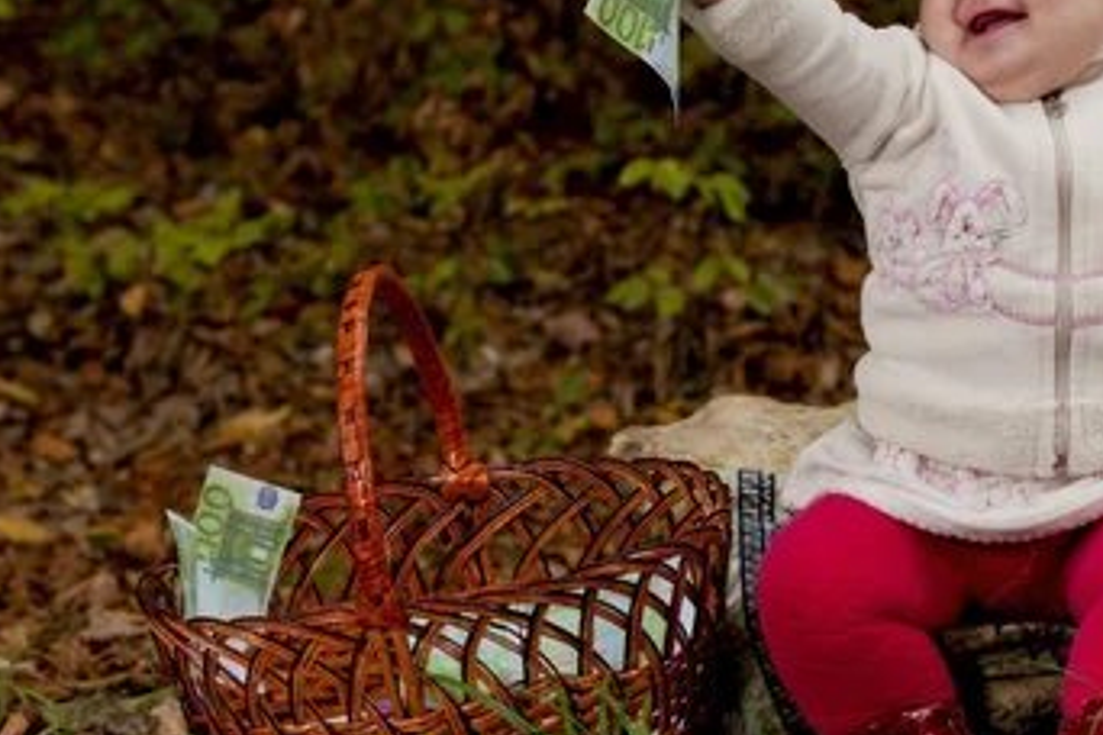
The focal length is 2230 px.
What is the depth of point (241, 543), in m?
2.89
